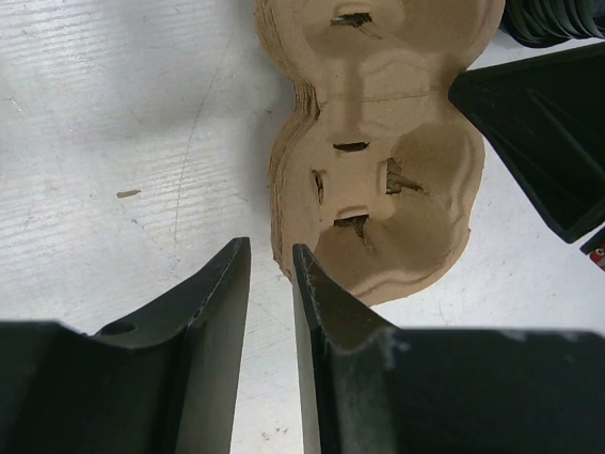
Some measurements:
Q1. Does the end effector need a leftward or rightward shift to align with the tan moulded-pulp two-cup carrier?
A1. Right.

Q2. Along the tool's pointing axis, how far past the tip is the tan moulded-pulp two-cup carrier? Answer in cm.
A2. Approximately 11.4 cm.

